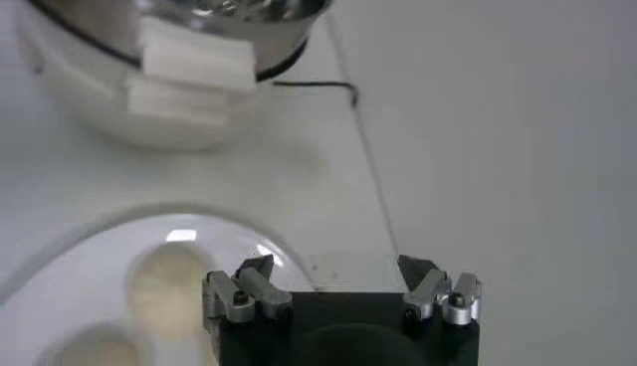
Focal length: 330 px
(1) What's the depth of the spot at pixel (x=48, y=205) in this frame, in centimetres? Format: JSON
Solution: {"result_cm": 32.0}
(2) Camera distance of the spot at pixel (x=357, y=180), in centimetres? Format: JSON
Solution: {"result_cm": 49.4}
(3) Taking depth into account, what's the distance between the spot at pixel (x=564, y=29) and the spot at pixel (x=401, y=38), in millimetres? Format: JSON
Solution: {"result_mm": 276}
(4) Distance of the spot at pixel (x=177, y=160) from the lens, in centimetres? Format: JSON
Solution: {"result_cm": 38.8}
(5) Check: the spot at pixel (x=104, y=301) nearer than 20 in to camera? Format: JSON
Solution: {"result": true}
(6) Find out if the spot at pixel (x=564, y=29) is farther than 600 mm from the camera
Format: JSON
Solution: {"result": false}
